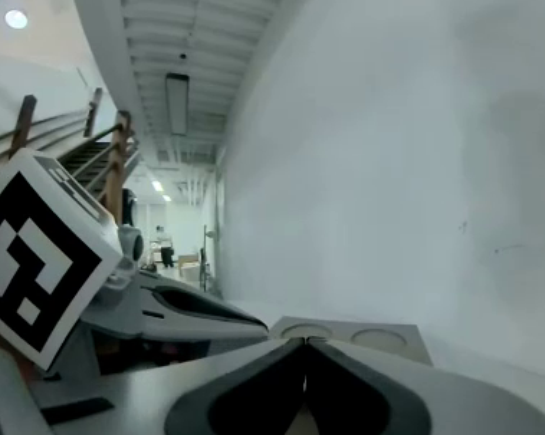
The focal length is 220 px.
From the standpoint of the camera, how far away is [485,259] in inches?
8.84

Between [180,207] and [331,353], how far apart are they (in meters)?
4.00

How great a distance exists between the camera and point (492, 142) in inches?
8.47

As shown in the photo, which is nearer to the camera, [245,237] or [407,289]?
[407,289]

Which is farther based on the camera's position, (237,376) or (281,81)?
(281,81)

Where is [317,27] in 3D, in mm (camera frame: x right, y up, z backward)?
(155, 794, -728)

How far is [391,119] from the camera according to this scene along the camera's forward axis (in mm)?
409

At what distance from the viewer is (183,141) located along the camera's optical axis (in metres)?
3.22

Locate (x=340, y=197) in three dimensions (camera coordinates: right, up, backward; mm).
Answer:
(188, 58, -584)

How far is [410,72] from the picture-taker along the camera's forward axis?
13.79 inches

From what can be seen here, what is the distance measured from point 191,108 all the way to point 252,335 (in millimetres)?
3093

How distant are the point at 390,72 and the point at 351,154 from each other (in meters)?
0.23

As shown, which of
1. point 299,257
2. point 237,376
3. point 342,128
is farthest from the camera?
point 299,257

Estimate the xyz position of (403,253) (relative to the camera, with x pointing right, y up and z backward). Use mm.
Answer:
(258, -71, -377)

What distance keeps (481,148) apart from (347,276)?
425mm

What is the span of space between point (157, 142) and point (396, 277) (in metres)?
3.83

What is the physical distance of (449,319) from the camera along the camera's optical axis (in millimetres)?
268

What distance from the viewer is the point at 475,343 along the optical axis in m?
0.21

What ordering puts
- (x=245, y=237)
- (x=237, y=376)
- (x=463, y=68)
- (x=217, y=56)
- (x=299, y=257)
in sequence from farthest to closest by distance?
(x=217, y=56) → (x=245, y=237) → (x=299, y=257) → (x=463, y=68) → (x=237, y=376)

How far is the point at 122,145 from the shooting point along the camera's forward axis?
88.39 inches

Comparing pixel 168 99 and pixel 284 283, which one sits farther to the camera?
pixel 168 99

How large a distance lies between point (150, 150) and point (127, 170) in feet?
2.63

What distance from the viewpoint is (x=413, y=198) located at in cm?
36.1
